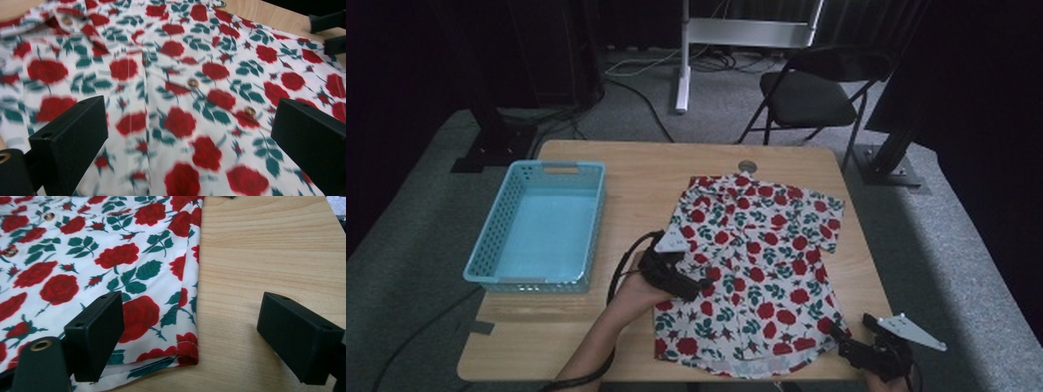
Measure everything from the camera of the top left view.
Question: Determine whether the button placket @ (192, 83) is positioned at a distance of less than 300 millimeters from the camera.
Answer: yes

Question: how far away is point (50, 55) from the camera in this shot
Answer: 200 millimeters

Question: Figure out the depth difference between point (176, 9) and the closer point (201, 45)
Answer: 47 millimeters

